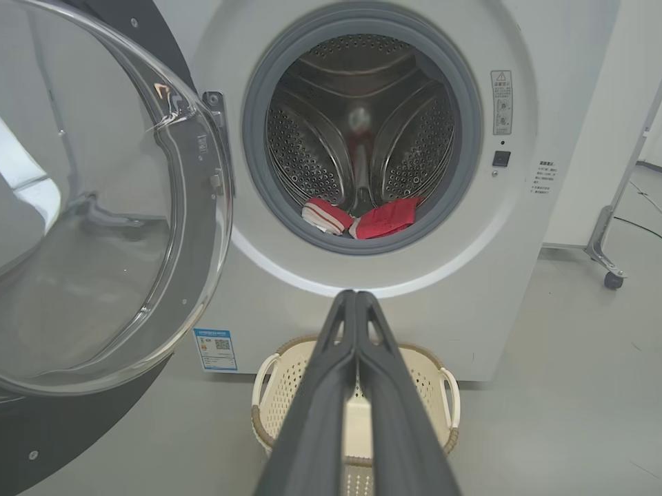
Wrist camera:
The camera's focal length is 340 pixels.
At what distance from the camera does point x=365, y=18 appear in metres? Just the number.
Answer: 0.414
Point x=583, y=293 farther than point x=107, y=225 by in metres? Just the number.
Answer: 0.726
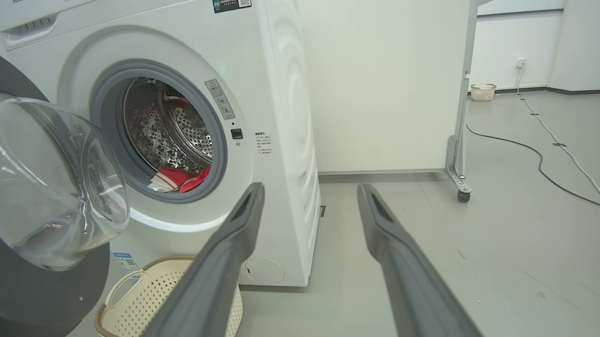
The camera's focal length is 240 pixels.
At what distance from the camera does point x=208, y=272 appear in metres? Just the number.
Answer: 0.070
Point x=472, y=136 farther than point x=177, y=51 by in metres? Just the number.
Answer: 1.179
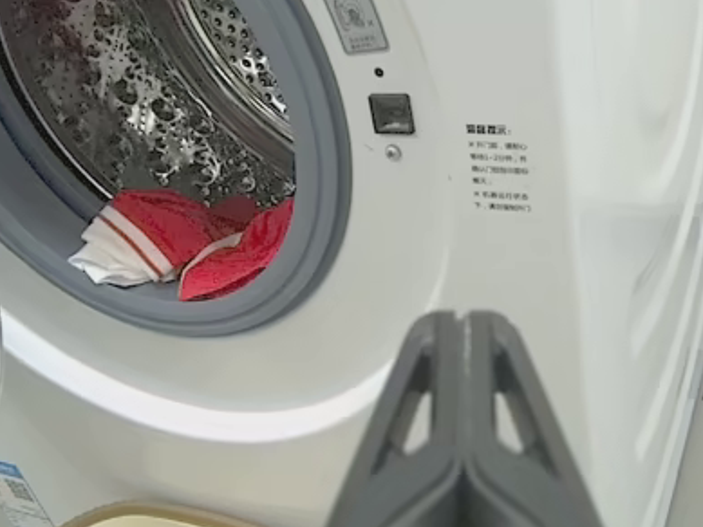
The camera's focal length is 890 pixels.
At what distance from the camera does point x=76, y=397 appear in metres? Just the number.
Answer: 0.703
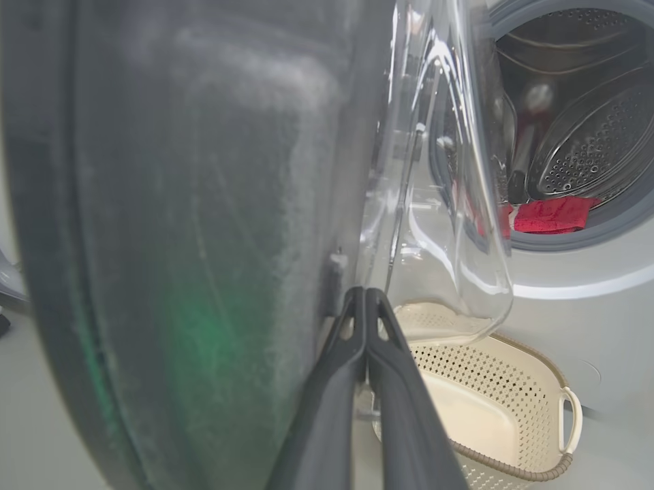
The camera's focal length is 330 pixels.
At what distance from the camera does point x=444, y=384 appear in metres? Just the number.
Answer: 0.621
